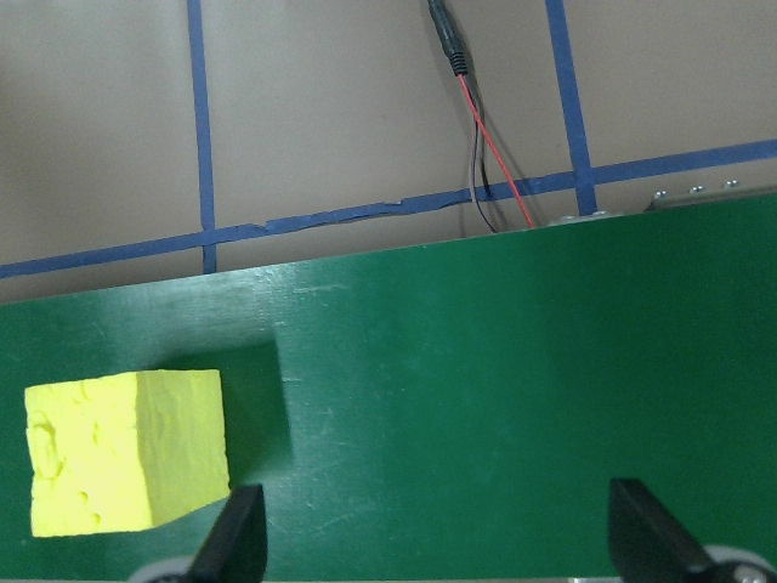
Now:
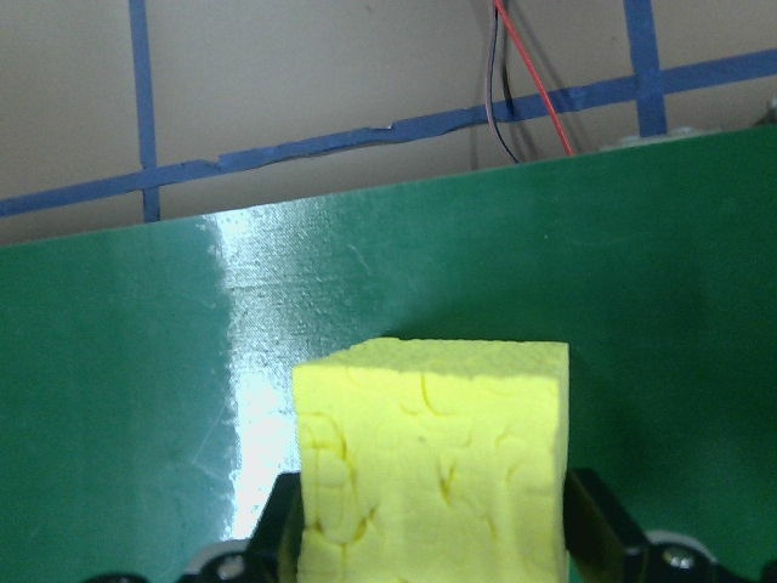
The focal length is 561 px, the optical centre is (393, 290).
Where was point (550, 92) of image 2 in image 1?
[515, 181]
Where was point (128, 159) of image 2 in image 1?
[190, 222]
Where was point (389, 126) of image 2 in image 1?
[398, 202]
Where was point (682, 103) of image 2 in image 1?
[607, 192]
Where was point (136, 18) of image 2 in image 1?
[200, 116]
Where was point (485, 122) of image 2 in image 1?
[469, 200]
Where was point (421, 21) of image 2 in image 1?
[422, 128]
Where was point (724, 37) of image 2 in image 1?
[633, 146]
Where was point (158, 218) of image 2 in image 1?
[214, 268]
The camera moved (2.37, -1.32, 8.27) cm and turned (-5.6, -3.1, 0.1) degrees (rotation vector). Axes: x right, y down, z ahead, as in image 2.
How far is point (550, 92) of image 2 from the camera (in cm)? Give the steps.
In image 1: (515, 181)
Lens distortion: small
With the camera's turn undone = (515, 181) rotated by (5.6, 3.1, -0.1) degrees = (550, 121)
Shift in y = 121 - 92 = 29 px
Pixels from centre = 121 - 290 = -169 px
Depth = (focal length × move down - pixels from centre × move ahead) / shift = (561 × (-1.32) - (-169) × 8.27) / 29 = (-740.52 - (-1397.63)) / 29 = 657.11 / 29 = 22.7 cm
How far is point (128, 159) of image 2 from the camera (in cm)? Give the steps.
In image 1: (190, 222)
Lens distortion: small
With the camera's turn undone = (190, 222) rotated by (5.6, 3.1, -0.1) degrees = (221, 168)
Shift in x = 221 - 128 = 93 px
Pixels from centre = 221 - 393 = -172 px
Depth = (focal length × move right - pixels from centre × move ahead) / shift = (561 × 2.37 - (-172) × 8.27) / 93 = (1329.57 - (-1422.44)) / 93 = 2752.01 / 93 = 29.6 cm
